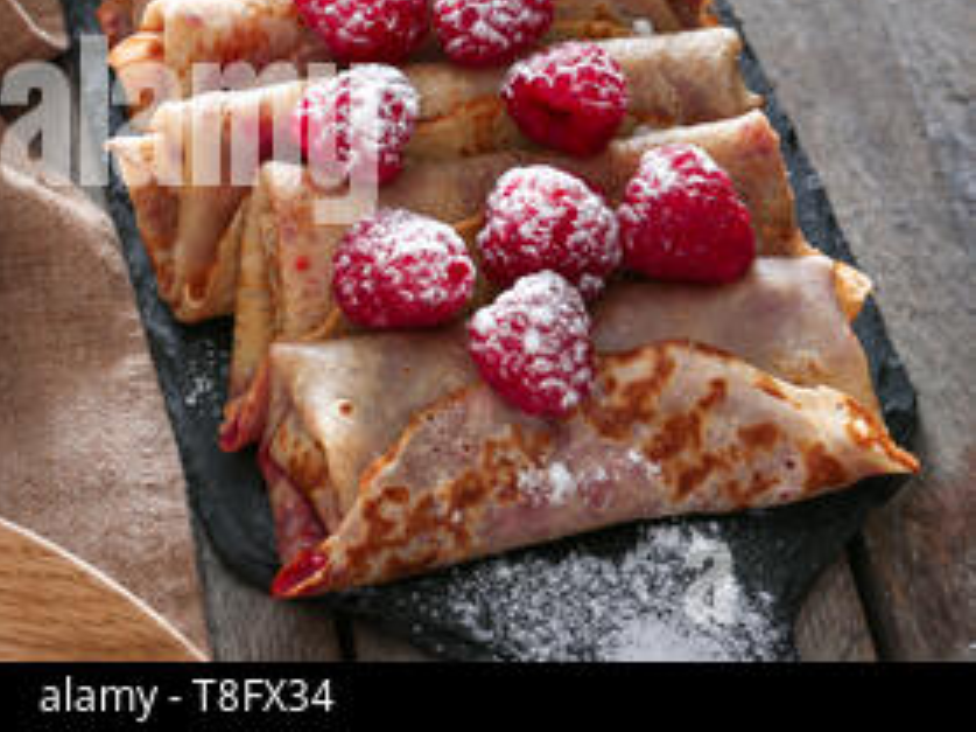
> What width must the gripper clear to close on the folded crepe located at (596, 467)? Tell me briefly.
Best guess: 0.042 m.
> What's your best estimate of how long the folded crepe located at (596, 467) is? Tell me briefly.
Approximately 0.116 m.
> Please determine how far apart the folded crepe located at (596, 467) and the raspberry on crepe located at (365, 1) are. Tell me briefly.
Roughly 0.109 m.
